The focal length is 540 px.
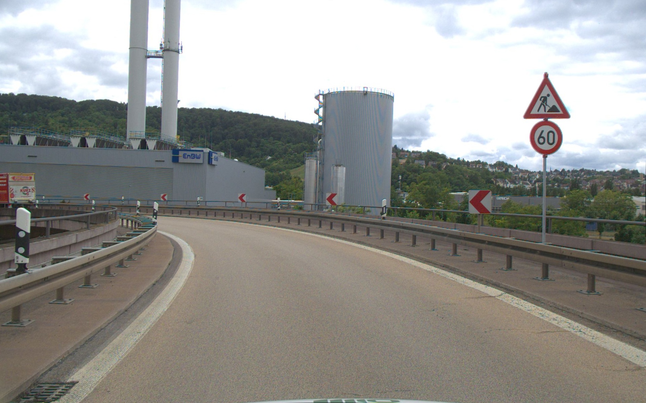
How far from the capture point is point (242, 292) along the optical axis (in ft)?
30.1

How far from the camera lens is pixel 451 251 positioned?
46.6 feet

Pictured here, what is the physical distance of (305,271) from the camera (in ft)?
38.0

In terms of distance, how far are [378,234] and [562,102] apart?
1153cm

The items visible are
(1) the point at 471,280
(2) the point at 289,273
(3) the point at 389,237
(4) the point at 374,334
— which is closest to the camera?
(4) the point at 374,334

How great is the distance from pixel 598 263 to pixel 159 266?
8.86 m

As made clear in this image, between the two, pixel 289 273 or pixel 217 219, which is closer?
pixel 289 273

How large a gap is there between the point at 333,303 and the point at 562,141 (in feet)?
16.5

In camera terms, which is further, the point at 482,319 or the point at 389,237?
the point at 389,237

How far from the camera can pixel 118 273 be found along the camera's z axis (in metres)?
10.7

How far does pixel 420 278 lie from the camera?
33.7ft

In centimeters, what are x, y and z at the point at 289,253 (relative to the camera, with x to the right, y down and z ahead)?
(-110, 149, 1525)

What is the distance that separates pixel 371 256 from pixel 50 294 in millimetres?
9004

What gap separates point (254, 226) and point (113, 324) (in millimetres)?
21654

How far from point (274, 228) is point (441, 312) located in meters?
19.7

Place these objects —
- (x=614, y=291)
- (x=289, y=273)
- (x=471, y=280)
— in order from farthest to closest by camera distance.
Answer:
(x=289, y=273) → (x=471, y=280) → (x=614, y=291)

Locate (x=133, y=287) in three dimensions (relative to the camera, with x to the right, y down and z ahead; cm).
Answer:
(-331, 146, 923)

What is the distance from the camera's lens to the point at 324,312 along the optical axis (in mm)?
7441

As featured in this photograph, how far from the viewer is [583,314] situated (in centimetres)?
696

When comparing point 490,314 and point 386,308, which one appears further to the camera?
point 386,308

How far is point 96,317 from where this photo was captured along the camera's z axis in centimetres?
686

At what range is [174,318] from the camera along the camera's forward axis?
710 cm

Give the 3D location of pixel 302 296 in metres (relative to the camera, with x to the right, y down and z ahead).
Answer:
(-0.41, 1.48, 8.58)
